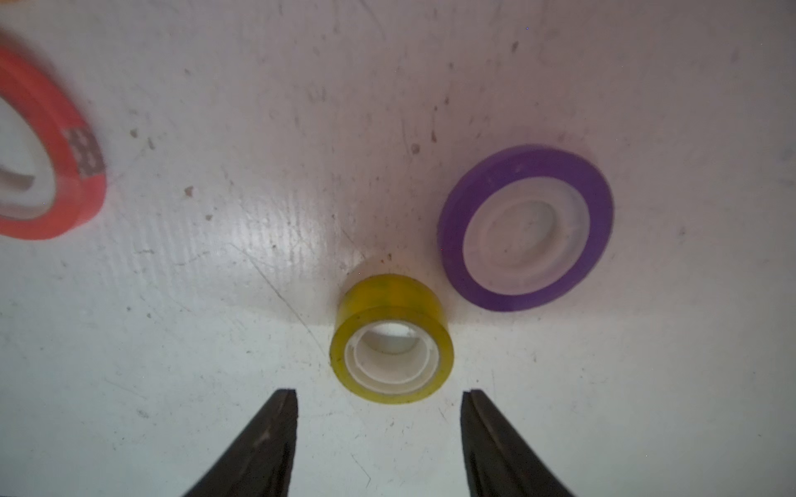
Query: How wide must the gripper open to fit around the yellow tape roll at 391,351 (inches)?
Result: 1.7 inches
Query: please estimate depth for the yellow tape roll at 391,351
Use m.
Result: 0.124 meters
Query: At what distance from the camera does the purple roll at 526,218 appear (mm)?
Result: 96 millimeters
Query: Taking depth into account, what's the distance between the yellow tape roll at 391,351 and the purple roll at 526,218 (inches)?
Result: 3.0 inches
